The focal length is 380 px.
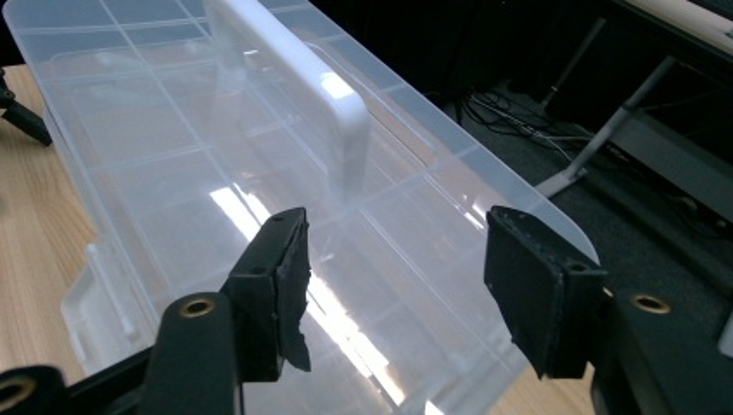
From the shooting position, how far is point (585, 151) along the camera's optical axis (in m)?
1.507

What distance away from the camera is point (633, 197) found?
5.447 feet

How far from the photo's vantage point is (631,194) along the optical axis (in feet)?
5.496

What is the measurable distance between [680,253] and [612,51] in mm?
908

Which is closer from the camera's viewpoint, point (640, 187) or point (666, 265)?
point (666, 265)

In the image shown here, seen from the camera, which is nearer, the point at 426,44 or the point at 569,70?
the point at 426,44

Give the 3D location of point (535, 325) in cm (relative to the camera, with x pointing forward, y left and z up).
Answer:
(7.8, -3.6, -2.4)

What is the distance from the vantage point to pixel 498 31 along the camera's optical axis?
160.7cm

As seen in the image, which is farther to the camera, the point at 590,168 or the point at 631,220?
the point at 590,168

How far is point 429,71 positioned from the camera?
159.8 centimetres

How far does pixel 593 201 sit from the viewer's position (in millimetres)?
1581

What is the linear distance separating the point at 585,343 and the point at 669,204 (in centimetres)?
209.2

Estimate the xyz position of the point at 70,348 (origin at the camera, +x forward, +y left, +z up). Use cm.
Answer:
(25.9, 20.5, -9.7)

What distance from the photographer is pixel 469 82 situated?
1764 mm

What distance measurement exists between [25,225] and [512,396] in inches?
16.79

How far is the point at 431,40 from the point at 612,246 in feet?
3.508

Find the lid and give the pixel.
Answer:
[215,163]

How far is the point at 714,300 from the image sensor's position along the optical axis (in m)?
1.359
